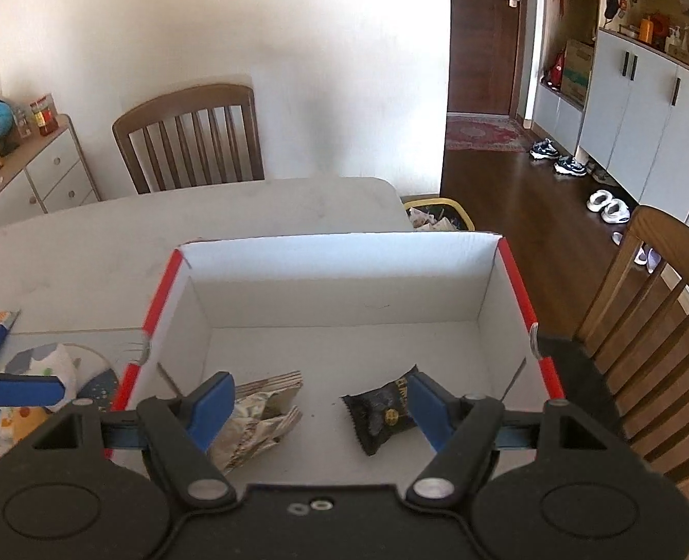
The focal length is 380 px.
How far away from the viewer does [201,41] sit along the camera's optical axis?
0.917 meters

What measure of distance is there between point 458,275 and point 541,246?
1512 millimetres

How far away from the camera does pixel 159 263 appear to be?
17.97 inches

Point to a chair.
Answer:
(665, 328)

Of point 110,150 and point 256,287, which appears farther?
point 110,150

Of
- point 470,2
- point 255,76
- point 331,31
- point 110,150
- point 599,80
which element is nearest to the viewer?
point 331,31

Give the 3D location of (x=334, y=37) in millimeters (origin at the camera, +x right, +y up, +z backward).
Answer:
(-19, 706, -956)

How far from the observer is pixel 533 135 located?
2453 mm

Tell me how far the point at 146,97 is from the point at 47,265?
0.799 m

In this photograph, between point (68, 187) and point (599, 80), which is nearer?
point (68, 187)

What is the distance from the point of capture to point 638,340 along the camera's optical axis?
1.807 feet

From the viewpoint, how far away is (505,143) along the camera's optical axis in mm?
2335

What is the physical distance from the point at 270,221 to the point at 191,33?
830 mm

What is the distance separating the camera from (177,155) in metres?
1.112

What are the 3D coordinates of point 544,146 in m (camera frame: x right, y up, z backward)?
(1.327, 0.881, -2.176)

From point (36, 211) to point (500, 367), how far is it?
1.226m

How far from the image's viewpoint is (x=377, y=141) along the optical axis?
1.208 m

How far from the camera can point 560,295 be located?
1380mm
